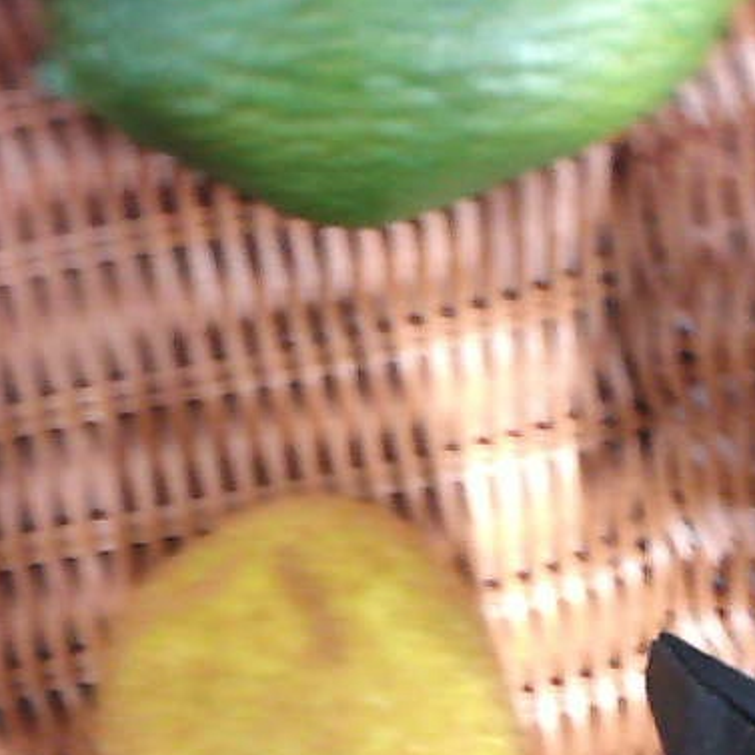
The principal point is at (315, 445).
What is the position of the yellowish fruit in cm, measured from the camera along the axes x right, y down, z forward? (0.1, 3.2, 10.6)
